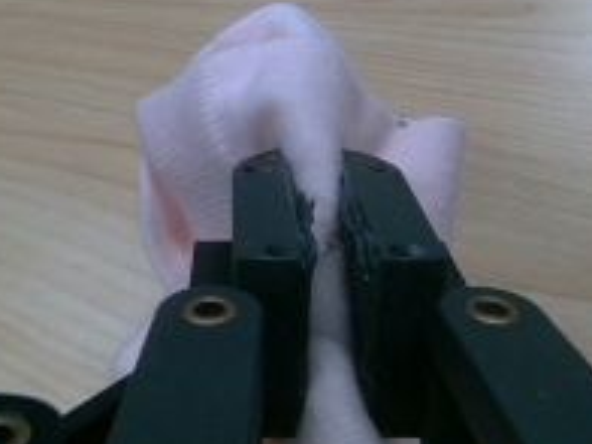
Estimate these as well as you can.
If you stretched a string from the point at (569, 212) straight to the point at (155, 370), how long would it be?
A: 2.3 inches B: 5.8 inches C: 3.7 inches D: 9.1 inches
B: 5.8 inches
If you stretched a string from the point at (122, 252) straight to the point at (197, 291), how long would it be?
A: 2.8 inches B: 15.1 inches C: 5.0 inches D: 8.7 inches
C: 5.0 inches
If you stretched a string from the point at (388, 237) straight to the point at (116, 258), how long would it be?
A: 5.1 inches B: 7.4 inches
A: 5.1 inches
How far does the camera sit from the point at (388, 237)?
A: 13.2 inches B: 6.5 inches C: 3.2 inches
C: 3.2 inches
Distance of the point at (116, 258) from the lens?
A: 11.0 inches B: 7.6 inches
B: 7.6 inches
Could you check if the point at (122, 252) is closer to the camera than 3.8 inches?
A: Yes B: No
B: No
